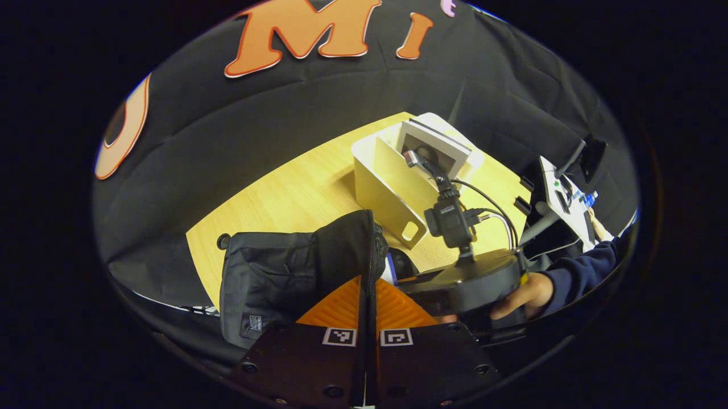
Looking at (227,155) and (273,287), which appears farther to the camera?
(227,155)

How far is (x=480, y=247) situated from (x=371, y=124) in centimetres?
71.0

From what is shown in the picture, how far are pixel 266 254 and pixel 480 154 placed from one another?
0.673m

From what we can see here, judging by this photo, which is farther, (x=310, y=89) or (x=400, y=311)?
(x=310, y=89)

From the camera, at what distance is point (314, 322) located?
0.250 feet

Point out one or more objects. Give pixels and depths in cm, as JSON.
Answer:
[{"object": "shelf", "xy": [384, 184], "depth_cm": 34.4}]

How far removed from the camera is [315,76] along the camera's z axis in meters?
0.349

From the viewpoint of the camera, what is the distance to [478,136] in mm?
1005

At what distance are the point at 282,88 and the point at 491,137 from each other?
127.2 cm

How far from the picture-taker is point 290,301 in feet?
0.962

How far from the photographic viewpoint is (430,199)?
1.301ft

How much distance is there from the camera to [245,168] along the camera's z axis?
459mm

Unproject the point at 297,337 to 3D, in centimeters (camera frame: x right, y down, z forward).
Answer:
(-2.9, 6.5, 5.8)

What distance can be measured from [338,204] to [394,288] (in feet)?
1.325

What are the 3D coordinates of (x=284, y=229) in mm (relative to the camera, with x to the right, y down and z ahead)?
(-206, 63, 451)

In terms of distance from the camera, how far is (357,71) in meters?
0.412

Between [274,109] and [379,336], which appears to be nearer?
[379,336]

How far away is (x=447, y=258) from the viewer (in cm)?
42.1
